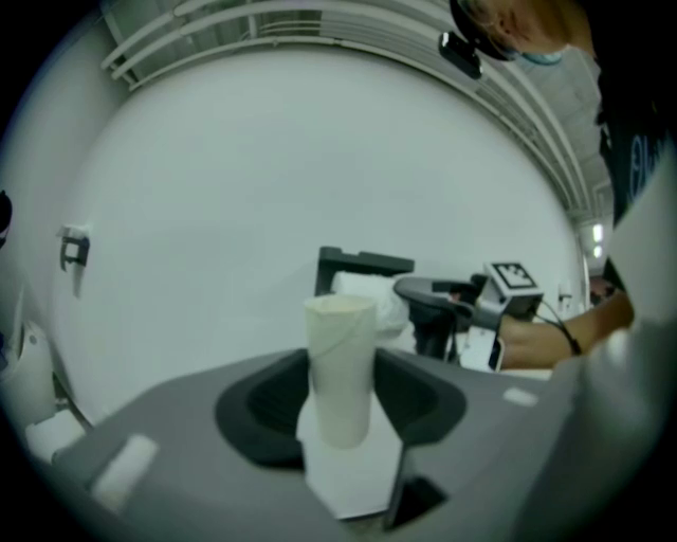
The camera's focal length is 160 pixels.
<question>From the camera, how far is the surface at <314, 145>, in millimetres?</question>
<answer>367 millimetres</answer>
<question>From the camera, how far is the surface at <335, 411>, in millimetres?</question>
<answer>83 millimetres</answer>
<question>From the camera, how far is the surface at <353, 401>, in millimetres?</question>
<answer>82 millimetres</answer>
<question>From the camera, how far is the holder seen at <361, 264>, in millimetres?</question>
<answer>245 millimetres</answer>
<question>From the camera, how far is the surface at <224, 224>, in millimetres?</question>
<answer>309 millimetres</answer>
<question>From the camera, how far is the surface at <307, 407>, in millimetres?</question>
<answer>283 millimetres</answer>
